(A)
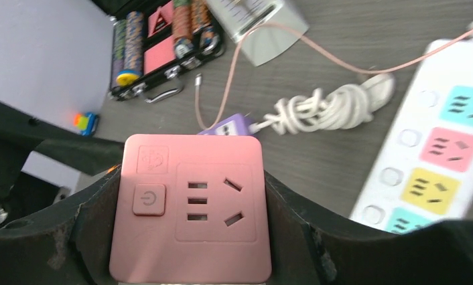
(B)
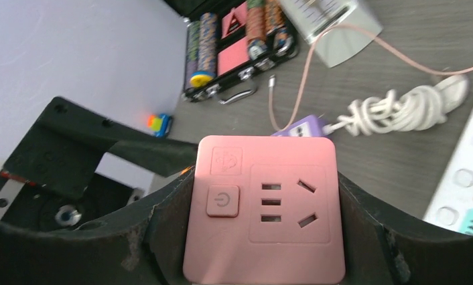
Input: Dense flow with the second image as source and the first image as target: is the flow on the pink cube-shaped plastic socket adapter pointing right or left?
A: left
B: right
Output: A: left
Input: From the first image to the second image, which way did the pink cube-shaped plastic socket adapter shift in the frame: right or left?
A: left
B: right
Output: B: right
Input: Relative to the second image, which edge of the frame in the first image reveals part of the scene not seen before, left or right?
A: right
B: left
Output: A: right
